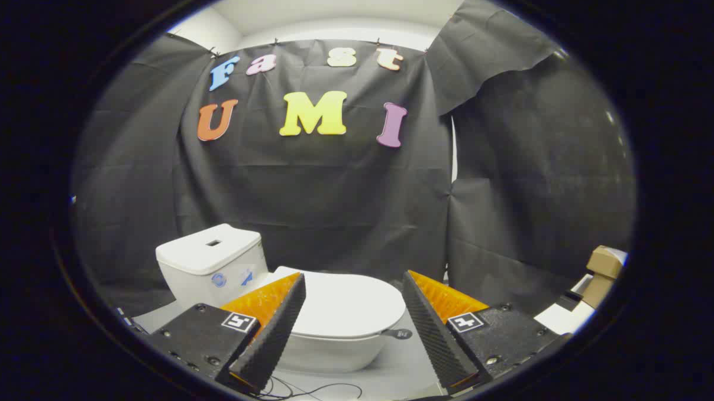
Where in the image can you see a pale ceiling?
[340,9]

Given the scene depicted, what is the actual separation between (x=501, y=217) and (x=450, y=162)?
1.642 ft

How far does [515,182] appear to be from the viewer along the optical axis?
56.8 cm

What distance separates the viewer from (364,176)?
1110mm

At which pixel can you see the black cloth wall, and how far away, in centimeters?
[328,186], 110.8 centimeters

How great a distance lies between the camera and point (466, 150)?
0.868m

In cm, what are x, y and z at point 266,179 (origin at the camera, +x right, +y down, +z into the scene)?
(-55.6, -15.0, 107.2)

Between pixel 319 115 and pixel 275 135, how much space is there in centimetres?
30.3

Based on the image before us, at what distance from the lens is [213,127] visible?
96.4 centimetres

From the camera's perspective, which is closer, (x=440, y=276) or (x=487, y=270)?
(x=487, y=270)

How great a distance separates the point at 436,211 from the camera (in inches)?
42.24

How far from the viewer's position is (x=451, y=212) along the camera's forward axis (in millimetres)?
1039

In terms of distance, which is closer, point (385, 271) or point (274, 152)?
point (274, 152)

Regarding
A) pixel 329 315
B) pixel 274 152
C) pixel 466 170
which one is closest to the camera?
pixel 329 315

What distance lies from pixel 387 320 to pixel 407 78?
1.451m

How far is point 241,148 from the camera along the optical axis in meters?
1.022

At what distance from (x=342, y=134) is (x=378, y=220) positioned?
63.4cm

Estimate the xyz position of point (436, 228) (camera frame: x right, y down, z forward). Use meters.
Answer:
(0.486, 0.194, 1.080)

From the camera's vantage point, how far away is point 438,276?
112.3cm

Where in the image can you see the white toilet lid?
(346,304)
